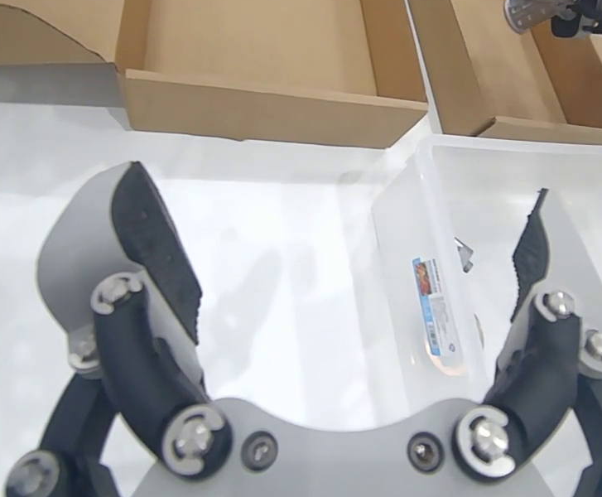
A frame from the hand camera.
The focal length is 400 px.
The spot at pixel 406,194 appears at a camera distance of 27.2 centimetres.
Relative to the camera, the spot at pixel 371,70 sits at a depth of 35.7 centimetres.
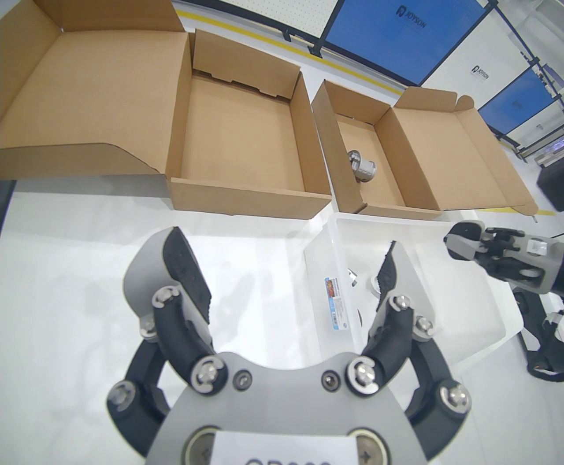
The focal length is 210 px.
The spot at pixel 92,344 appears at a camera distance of 19.8 centimetres.
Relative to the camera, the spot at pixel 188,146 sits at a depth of 32.8 centimetres.
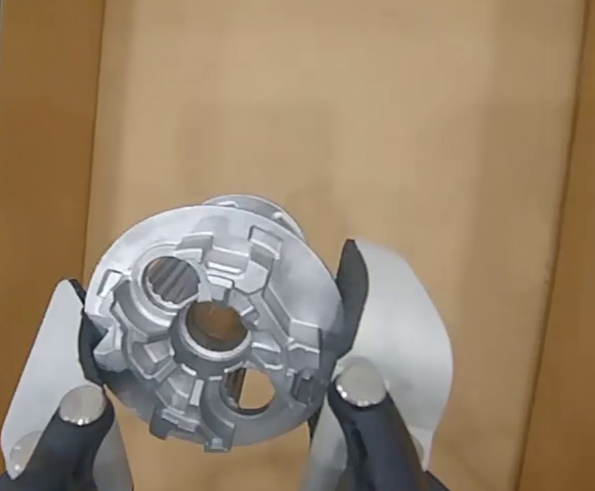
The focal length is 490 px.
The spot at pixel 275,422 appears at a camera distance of 10.9 centimetres.
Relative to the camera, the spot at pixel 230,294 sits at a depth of 10.2 centimetres.
